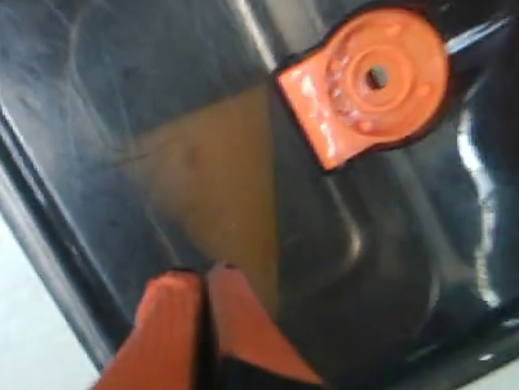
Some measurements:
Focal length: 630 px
**Quick check: the orange valve wider than 9 centimeters? Return a boolean.**
False

